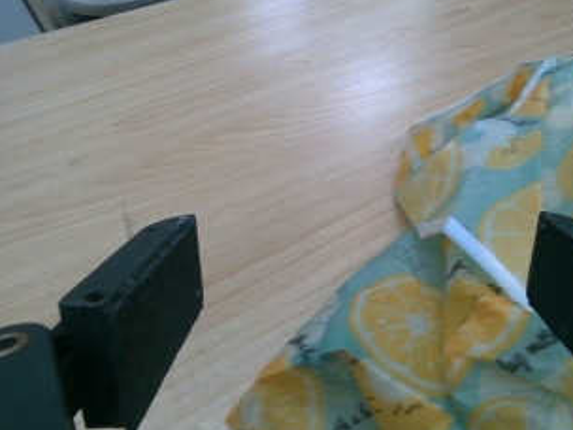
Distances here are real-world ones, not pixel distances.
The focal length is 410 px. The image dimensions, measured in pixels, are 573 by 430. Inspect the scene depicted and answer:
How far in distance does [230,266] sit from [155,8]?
331 millimetres

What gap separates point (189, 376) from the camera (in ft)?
0.590

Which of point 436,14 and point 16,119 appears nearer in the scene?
point 16,119

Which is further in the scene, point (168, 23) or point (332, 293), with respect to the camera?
point (168, 23)

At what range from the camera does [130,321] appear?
0.071m

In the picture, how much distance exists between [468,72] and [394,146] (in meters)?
0.105

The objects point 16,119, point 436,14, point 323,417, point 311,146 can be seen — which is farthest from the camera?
point 436,14

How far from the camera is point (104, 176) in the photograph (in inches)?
10.55

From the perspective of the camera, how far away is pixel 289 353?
0.150 metres

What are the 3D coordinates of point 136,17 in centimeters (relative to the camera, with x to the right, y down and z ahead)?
(-14.6, -19.3, 41.1)

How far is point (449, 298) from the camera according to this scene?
14.9cm

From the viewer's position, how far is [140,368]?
75 mm

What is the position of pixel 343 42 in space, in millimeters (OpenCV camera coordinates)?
(50, -148, 346)

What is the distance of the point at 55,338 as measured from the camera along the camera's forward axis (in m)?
0.067

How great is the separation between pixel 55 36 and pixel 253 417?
40.2 cm

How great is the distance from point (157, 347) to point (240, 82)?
10.78 inches

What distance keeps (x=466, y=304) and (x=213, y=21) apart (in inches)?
13.97

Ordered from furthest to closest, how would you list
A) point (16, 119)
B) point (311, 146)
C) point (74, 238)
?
point (16, 119)
point (311, 146)
point (74, 238)

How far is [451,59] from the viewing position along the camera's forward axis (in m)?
0.314

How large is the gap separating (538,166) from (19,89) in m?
0.377

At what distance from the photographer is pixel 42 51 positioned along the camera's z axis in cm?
38.4

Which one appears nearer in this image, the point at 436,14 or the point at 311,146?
the point at 311,146

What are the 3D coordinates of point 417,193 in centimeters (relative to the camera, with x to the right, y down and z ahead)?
(6.8, -1.1, 20.6)
